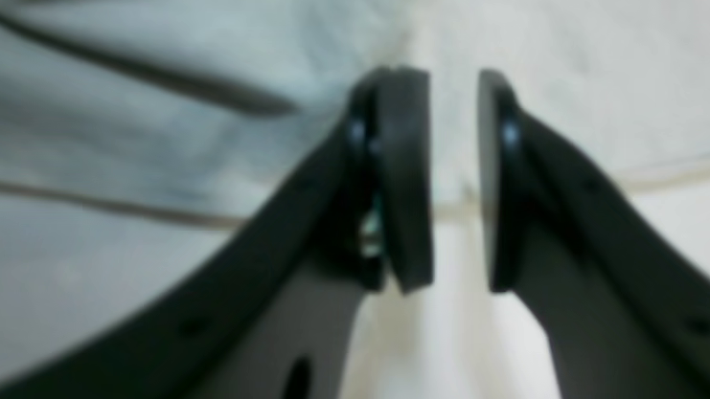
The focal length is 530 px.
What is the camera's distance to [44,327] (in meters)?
0.17

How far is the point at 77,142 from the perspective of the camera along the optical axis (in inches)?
6.32

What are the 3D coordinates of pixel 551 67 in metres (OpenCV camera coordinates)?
(0.064, -0.043, 0.162)

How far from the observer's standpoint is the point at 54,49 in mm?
157

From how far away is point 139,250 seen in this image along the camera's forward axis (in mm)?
168

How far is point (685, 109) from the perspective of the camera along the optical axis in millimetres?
162

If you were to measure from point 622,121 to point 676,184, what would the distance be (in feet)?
0.10

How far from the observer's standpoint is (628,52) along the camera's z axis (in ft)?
0.53

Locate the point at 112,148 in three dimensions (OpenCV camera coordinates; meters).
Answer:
(-0.066, -0.015, 0.161)

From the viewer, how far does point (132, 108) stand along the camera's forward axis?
0.16 metres

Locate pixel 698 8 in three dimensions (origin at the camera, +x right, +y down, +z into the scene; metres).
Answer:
(0.117, -0.065, 0.157)

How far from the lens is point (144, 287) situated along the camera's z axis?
0.17 metres

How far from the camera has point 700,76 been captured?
161mm
